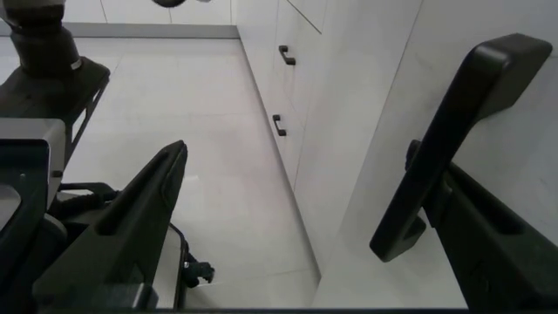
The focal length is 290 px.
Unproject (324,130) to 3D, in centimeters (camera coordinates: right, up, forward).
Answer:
(9.2, 5.0, 52.3)

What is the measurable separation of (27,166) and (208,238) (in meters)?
0.502

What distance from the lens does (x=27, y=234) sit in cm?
35.0

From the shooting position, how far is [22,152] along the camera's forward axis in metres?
0.383

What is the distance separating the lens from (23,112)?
433mm

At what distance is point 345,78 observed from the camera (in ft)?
1.383

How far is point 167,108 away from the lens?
1305 mm

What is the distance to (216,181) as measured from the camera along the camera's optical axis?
0.969 metres

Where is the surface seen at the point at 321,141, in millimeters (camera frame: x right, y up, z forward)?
(88, 30, 542)

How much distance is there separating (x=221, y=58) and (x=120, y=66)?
58.0 cm

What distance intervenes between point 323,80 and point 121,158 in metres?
0.869

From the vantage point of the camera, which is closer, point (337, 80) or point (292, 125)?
point (337, 80)

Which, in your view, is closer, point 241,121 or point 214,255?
point 214,255

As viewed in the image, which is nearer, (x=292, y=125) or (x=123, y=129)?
(x=292, y=125)

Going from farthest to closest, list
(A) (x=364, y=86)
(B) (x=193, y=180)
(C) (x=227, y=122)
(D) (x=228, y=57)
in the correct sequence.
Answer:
(D) (x=228, y=57) → (C) (x=227, y=122) → (B) (x=193, y=180) → (A) (x=364, y=86)

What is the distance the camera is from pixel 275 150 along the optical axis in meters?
1.098

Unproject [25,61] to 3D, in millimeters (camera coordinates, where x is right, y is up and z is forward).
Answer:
(-415, 161, 468)

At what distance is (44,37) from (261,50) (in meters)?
0.796

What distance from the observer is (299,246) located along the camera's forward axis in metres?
0.790

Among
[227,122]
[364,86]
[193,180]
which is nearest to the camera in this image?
[364,86]

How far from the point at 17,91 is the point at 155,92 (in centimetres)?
99.4

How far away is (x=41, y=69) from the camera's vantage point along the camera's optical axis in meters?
0.479

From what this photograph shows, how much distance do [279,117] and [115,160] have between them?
25.04 inches
